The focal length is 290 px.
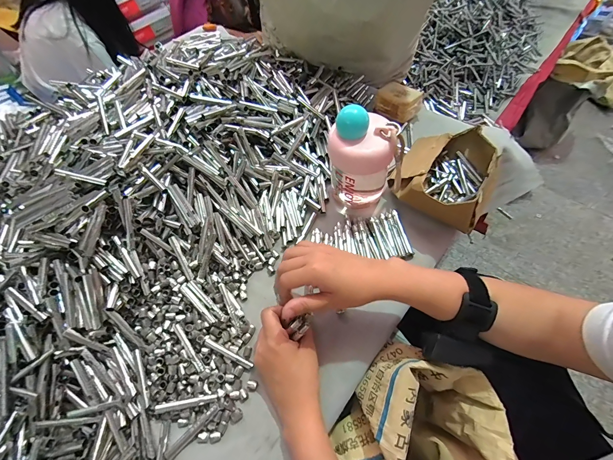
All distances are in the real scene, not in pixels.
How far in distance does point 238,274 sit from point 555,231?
1.370 meters

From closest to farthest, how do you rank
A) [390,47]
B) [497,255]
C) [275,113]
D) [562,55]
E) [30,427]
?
[30,427] < [275,113] < [390,47] < [497,255] < [562,55]

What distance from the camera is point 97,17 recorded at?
1.207 m

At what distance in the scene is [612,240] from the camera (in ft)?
3.777

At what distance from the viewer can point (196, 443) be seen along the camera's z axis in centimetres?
31.4

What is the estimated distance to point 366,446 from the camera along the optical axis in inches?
13.26

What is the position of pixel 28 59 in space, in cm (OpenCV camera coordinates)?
(-115.9, -71.2, 119.4)

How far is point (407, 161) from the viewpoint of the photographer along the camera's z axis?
0.469 meters

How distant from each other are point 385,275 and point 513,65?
1.145 meters

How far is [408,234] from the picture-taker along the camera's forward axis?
440 mm

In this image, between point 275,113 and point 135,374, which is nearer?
point 135,374

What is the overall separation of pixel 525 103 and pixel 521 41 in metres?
0.361

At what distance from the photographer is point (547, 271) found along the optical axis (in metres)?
1.084

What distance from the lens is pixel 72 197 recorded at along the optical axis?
36.3 centimetres

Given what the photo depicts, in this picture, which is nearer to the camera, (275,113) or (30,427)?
(30,427)

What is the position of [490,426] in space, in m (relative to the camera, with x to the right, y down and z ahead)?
(0.211, 0.224, 0.327)

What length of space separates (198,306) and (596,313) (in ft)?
1.409

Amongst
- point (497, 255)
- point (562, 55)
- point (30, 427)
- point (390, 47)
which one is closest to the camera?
point (30, 427)

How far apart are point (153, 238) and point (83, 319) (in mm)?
122

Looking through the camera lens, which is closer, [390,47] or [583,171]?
[390,47]

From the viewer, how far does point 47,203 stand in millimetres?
354

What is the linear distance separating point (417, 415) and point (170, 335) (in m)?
0.388

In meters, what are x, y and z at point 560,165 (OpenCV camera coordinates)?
(1.257, -0.322, 1.419)
